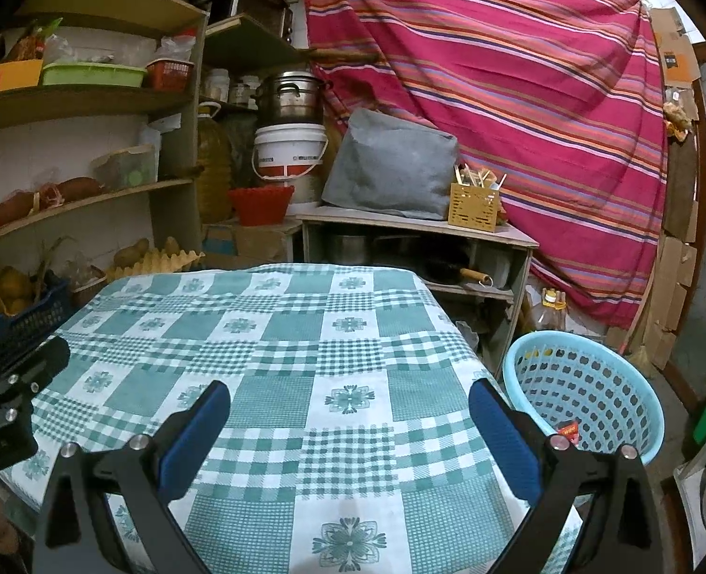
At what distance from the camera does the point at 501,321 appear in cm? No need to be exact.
approximately 95 cm

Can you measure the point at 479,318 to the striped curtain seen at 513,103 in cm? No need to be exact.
approximately 92 cm

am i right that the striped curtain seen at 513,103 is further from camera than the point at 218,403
yep

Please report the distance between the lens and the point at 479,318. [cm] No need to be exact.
approximately 109 cm

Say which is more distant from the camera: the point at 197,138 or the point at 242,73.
the point at 242,73

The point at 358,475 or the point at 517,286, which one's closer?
the point at 358,475

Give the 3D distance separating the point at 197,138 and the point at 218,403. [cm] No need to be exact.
approximately 98 cm

